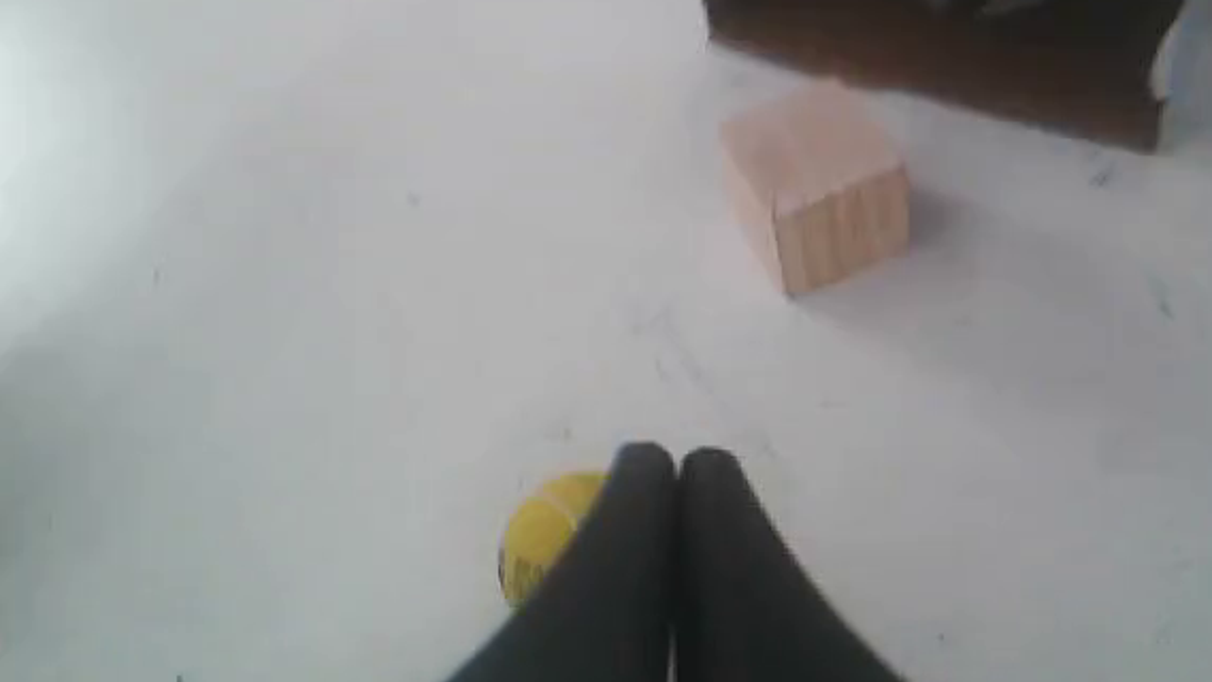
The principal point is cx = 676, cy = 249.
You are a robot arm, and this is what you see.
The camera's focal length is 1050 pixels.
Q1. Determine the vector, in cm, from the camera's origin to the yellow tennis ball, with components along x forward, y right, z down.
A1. 35.6, -4.5, 9.4

